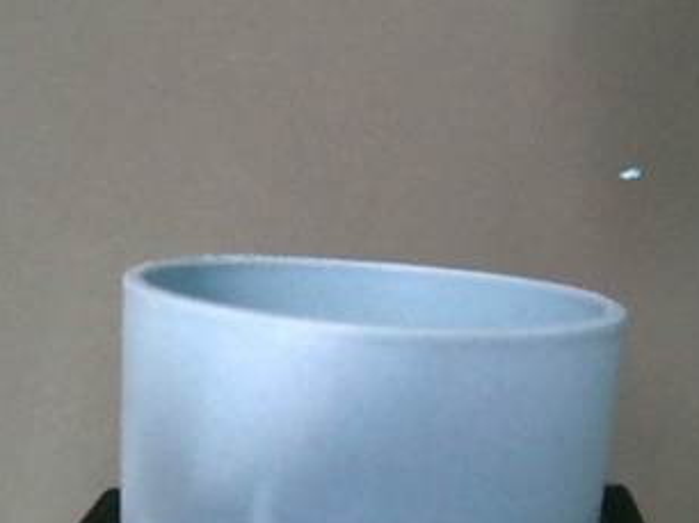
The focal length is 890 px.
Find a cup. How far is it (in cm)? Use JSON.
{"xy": [366, 444], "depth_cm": 10.8}
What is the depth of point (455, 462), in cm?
11.1
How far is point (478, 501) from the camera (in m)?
0.114
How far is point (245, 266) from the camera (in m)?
0.188
